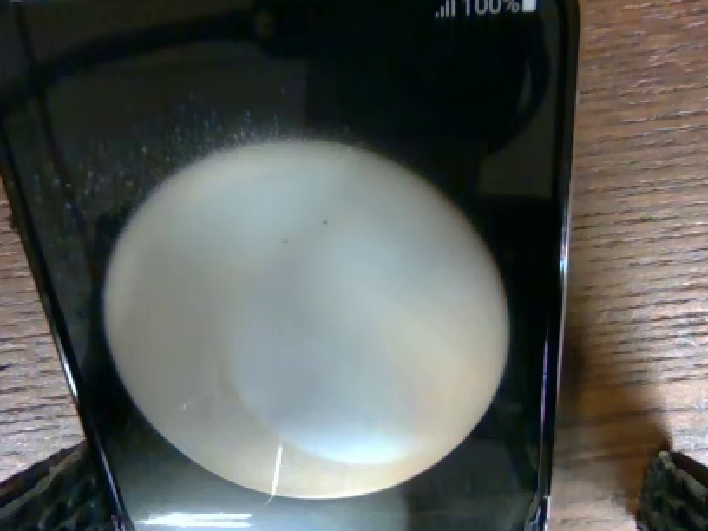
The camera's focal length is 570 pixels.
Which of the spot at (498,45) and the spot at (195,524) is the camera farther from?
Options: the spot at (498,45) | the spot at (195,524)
the spot at (195,524)
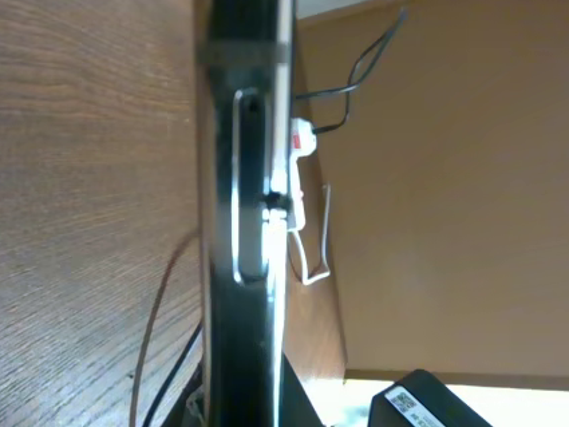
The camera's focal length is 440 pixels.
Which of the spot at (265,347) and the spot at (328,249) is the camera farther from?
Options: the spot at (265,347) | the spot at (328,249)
the spot at (328,249)
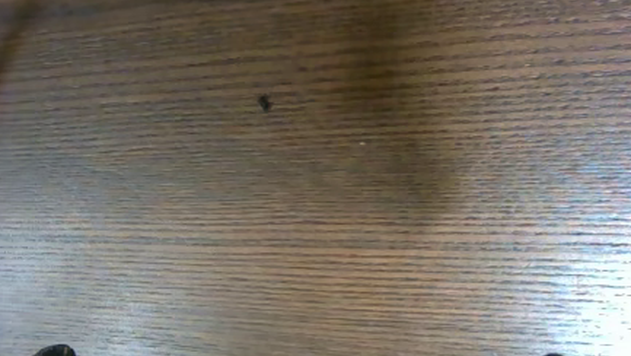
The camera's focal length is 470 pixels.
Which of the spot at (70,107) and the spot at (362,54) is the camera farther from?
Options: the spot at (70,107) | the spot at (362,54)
the spot at (70,107)
